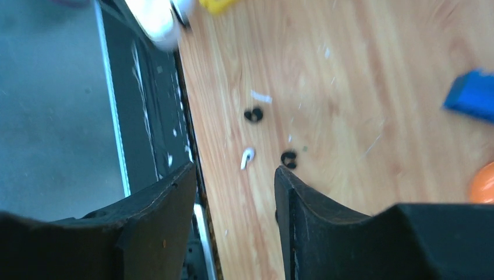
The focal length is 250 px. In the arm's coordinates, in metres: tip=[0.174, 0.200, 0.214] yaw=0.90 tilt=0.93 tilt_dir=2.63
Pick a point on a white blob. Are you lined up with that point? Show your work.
White blob: pixel (156, 20)
Where the gripper would land if lowered vertically: (271, 156)
Offset right in the picture ≈ -0.043 m
Offset up in the picture ≈ 0.087 m
Picture right, in the arm's axes = (cos(yaw), sin(yaw)) = (cos(0.90), sin(0.90)) = (0.622, 0.783)
Picture up, in the arm's axes = (-sin(yaw), cos(yaw)) = (-0.783, 0.622)
Move = offset right × picture right + offset up × picture up = -0.043 × (0.622, 0.783) + 0.087 × (-0.783, 0.622) = (-0.095, 0.020) m
Target = tip + move = (0.174, 0.200) + (-0.095, 0.020) = (0.079, 0.220) m
Distance to move = √((-0.095)² + 0.020²) = 0.097 m
Lined up (within 0.02 m)? 0.097 ≥ 0.02, so no
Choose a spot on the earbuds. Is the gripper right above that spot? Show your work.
Earbuds: pixel (247, 157)
Where the gripper would land if lowered vertically: (271, 156)
Offset right in the picture ≈ -0.034 m
Offset up in the picture ≈ -0.002 m
Picture right, in the arm's axes = (cos(yaw), sin(yaw)) = (cos(0.90), sin(0.90)) = (0.622, 0.783)
Picture up, in the arm's axes = (-sin(yaw), cos(yaw)) = (-0.783, 0.622)
Move = offset right × picture right + offset up × picture up = -0.034 × (0.622, 0.783) + (-0.002) × (-0.783, 0.622) = (-0.020, -0.028) m
Target = tip + move = (0.174, 0.200) + (-0.020, -0.028) = (0.154, 0.172) m
Distance to move = √((-0.020)² + (-0.028)²) = 0.034 m
Lined up (within 0.02 m)? 0.034 ≥ 0.02, so no
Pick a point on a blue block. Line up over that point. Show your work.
Blue block: pixel (473, 93)
Where the gripper would land if lowered vertically: (271, 156)
Offset right in the picture ≈ 0.224 m
Offset up in the picture ≈ 0.070 m
Picture right, in the arm's axes = (cos(yaw), sin(yaw)) = (cos(0.90), sin(0.90)) = (0.622, 0.783)
Picture up, in the arm's axes = (-sin(yaw), cos(yaw)) = (-0.783, 0.622)
Move = offset right × picture right + offset up × picture up = 0.224 × (0.622, 0.783) + 0.070 × (-0.783, 0.622) = (0.085, 0.219) m
Target = tip + move = (0.174, 0.200) + (0.085, 0.219) = (0.259, 0.419) m
Distance to move = √(0.085² + 0.219²) = 0.235 m
Lined up before the move (within 0.02 m)? 0.235 ≥ 0.02, so no
